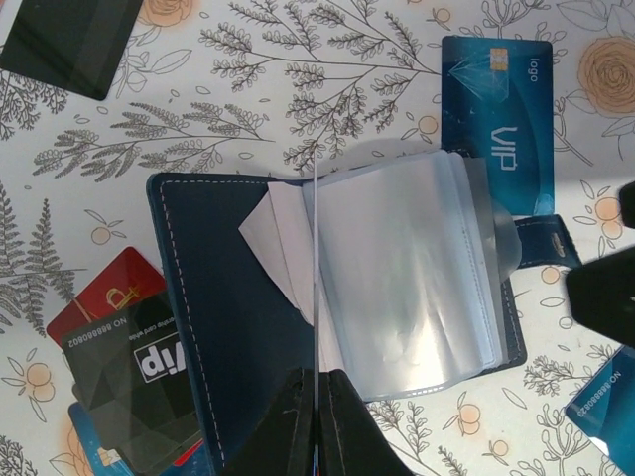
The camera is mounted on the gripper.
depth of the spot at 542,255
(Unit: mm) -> 198 mm
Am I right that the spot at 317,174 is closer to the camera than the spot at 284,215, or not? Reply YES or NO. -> NO
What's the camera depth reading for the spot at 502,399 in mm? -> 194 mm
